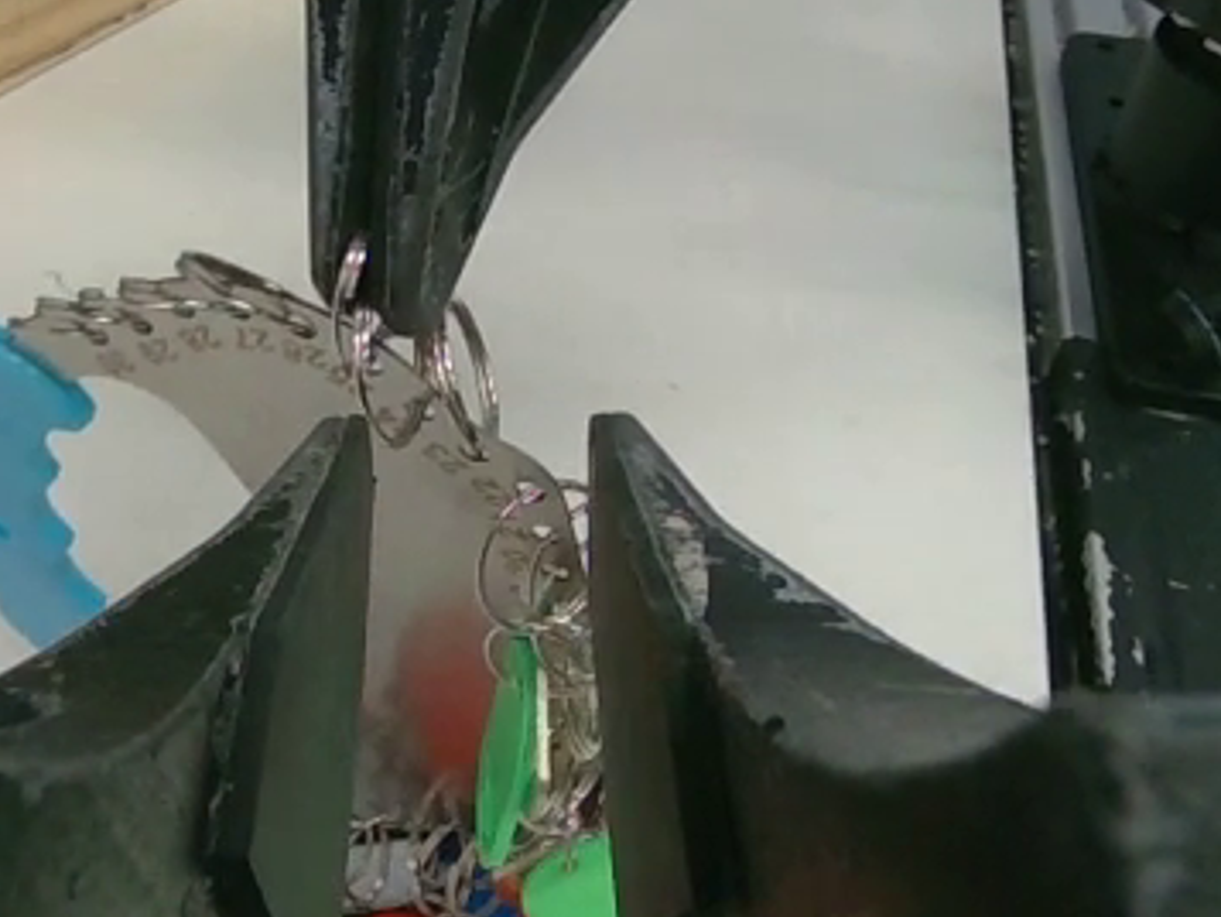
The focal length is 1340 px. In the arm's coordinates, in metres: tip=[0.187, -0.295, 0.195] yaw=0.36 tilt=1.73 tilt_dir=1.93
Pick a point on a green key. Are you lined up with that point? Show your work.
Green key: pixel (569, 905)
Spot straight below the gripper: (494, 794)
Offset right in the picture: about 0.012 m
Offset up in the picture: about 0.007 m, after correcting for the viewing angle (in raw pixels, the point is below the landing spot)
Picture right, in the arm's axes = (cos(yaw), sin(yaw)) = (cos(0.36), sin(0.36)) = (0.936, 0.352)
Picture up, in the arm's axes = (-sin(yaw), cos(yaw)) = (-0.352, 0.936)
Move = offset right * picture right + offset up * picture up = 0.012 * (0.936, 0.352) + 0.007 * (-0.352, 0.936) = (0.009, 0.011) m
Goal = tip + move = (0.187, -0.295) + (0.009, 0.011) = (0.196, -0.284) m
Length of the move = sqrt(0.009^2 + 0.011^2) = 0.014 m
Lined up (within 0.02 m)? 0.014 < 0.02, so yes
